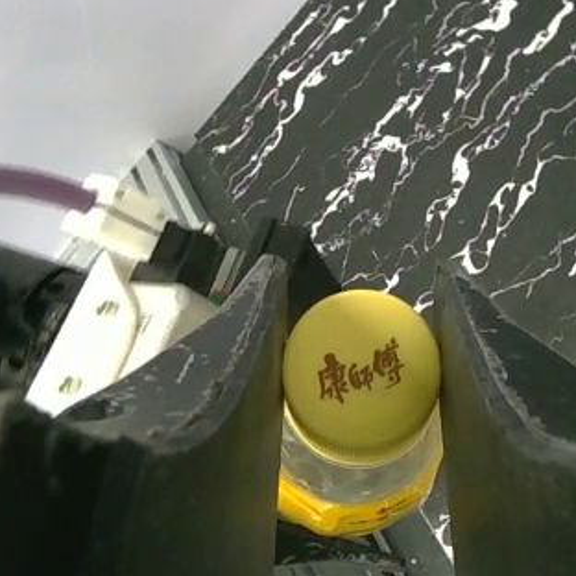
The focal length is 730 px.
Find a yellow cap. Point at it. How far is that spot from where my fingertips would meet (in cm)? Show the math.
Where the fingertips would meet: at (367, 279), depth ≈ 14.9 cm
Yellow cap: at (362, 353), depth ≈ 13.5 cm
Forward = object depth − fingertip depth = 13.5 − 14.9 = -1.4 cm
Right of the fingertips ≈ -0.1 cm
Down from the fingertips ≈ 1.2 cm
Straight-line distance = √(forward² + right² + down²) = √((-1.4)² + (-0.1)² + 1.2²) = 1.8 cm
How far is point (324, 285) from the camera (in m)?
0.267
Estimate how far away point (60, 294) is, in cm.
25.4
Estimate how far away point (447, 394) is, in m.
0.126
